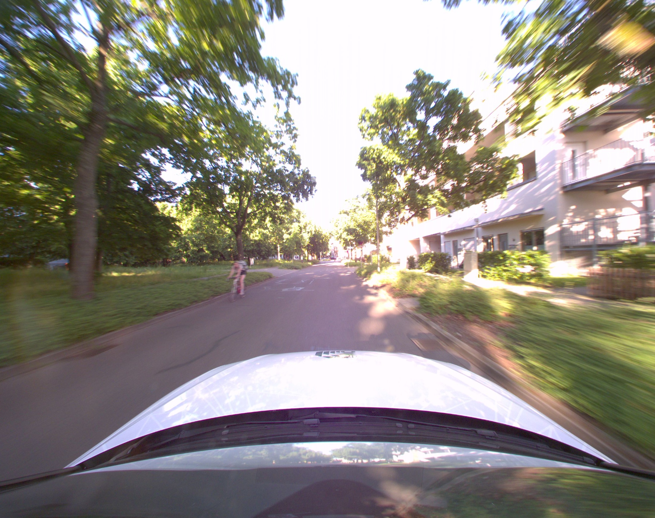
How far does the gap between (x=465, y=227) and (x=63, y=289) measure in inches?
954

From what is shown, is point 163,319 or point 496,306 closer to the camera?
point 496,306

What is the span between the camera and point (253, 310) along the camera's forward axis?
7.58 m

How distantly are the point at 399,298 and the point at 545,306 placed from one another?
4515 mm

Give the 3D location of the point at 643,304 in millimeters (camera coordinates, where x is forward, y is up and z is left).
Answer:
(3425, -642, -4350)

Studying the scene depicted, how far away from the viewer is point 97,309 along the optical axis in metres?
5.81

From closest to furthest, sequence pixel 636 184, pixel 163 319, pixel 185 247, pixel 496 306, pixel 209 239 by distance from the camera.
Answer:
pixel 496 306, pixel 163 319, pixel 636 184, pixel 185 247, pixel 209 239

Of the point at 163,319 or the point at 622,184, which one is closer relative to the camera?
the point at 163,319

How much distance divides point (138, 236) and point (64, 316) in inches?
449

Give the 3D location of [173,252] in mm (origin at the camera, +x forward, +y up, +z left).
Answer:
(16847, 369, 10904)

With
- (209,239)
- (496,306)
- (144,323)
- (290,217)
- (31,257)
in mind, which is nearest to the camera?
(496,306)

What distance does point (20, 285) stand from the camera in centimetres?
1101

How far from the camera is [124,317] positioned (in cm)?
610

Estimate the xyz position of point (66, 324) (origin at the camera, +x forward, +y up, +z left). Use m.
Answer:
(4.83, -1.30, 5.23)

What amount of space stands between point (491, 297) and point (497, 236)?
13.5 meters

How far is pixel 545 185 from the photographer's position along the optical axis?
12860 mm

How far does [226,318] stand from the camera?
6833 mm

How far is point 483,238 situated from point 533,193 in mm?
5352

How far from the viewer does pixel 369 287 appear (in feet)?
40.3

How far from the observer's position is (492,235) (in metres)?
17.5

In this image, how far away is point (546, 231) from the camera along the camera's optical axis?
12.9 metres

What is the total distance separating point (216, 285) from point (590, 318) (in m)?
12.3

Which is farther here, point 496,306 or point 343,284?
point 343,284
